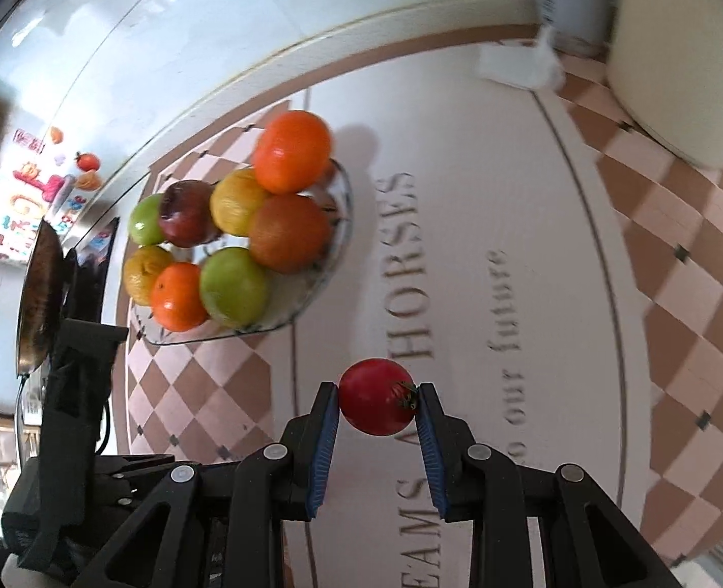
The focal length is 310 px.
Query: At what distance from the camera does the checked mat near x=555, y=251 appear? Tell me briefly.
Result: About 17.6 cm from the camera.
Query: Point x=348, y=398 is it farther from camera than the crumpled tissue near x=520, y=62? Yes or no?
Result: no
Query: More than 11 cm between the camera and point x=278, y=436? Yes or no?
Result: yes
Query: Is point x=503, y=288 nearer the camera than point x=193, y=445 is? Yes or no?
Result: yes
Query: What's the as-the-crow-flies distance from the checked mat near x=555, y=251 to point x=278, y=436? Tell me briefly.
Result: It's about 24.0 cm.
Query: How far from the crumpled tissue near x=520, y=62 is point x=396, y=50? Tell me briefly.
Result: Approximately 14.6 cm.
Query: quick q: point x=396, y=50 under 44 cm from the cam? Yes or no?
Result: yes
